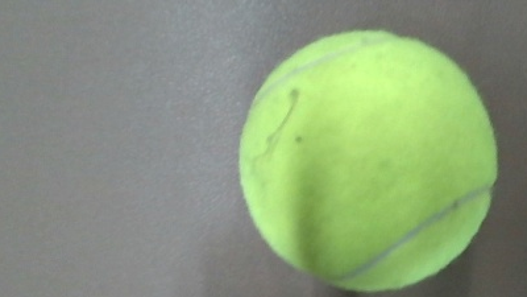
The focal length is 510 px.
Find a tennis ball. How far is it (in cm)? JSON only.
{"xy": [368, 165], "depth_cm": 11.5}
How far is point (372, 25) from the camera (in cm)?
15.3
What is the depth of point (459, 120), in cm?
12.3
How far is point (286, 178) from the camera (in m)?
0.118
